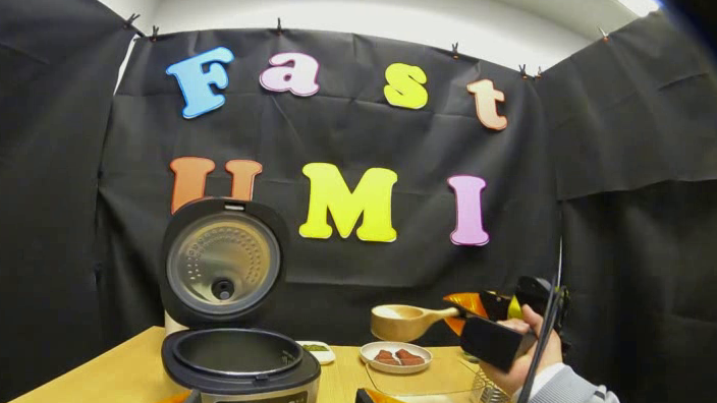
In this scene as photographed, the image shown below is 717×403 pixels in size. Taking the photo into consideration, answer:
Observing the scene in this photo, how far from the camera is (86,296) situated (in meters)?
0.788

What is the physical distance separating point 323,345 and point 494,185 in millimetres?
985

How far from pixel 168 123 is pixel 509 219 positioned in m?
1.435

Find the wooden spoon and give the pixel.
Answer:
[404,320]

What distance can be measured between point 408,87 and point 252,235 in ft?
3.599

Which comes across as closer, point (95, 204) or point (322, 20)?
point (95, 204)

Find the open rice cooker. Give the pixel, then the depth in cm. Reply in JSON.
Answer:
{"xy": [243, 384], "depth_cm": 33.1}

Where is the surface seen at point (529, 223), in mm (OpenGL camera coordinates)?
(750, -73, -1285)

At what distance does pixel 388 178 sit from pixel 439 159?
0.240 m

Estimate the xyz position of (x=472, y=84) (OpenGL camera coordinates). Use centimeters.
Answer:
(55.6, 63.9, -140.0)

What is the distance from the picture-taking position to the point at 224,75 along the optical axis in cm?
115.4

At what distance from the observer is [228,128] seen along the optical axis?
3.747ft

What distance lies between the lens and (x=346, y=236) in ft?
3.920

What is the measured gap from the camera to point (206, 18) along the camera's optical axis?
120.0 centimetres

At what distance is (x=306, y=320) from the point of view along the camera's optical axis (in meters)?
1.077

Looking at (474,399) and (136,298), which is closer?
(474,399)

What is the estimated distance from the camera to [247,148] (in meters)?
1.155

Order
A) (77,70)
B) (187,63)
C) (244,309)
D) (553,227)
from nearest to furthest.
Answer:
(244,309) < (77,70) < (187,63) < (553,227)

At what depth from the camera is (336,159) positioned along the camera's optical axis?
1.243 meters
